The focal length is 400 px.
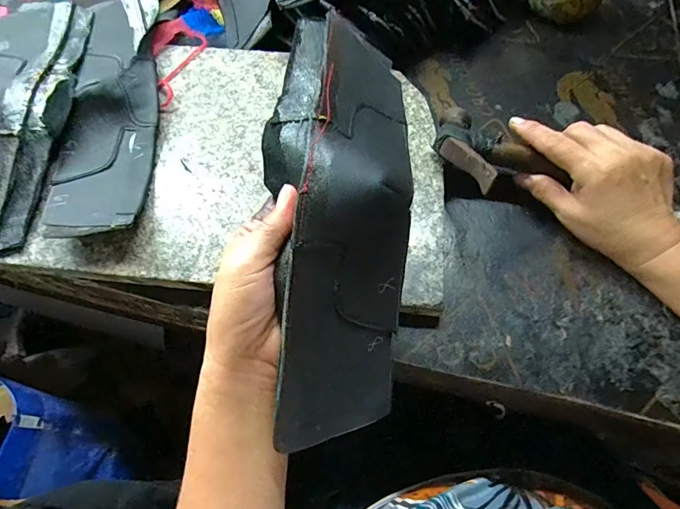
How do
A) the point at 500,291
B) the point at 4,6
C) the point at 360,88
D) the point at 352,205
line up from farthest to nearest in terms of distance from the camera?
the point at 4,6, the point at 500,291, the point at 360,88, the point at 352,205

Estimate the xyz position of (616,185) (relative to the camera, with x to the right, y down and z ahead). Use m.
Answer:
(0.206, -0.051, 0.302)

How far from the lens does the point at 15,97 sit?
1.140ft

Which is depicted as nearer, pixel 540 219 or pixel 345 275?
pixel 345 275

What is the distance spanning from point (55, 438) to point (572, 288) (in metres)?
0.494

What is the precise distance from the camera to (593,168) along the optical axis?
30.6cm

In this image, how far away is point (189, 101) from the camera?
1.305 ft

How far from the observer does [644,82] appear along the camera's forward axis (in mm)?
433

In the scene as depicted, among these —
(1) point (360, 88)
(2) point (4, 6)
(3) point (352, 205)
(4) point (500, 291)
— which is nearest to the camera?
(3) point (352, 205)

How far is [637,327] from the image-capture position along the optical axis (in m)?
0.311

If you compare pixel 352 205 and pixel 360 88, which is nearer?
pixel 352 205

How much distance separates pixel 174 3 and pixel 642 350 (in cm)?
58.6

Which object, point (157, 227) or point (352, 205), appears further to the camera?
point (157, 227)

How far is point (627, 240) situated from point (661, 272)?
0.031 metres

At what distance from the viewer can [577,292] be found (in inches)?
12.85

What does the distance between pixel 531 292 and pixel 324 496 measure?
30.6cm

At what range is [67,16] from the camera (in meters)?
0.424

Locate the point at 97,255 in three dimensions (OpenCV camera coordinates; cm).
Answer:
(-19.9, 0.1, 32.2)

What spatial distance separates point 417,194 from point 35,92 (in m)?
0.355

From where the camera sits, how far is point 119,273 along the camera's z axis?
31.4 centimetres

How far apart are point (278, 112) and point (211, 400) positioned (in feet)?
0.587

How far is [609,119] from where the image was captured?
1.351 feet

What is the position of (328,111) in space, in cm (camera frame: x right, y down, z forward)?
(-0.7, -8.8, 24.6)
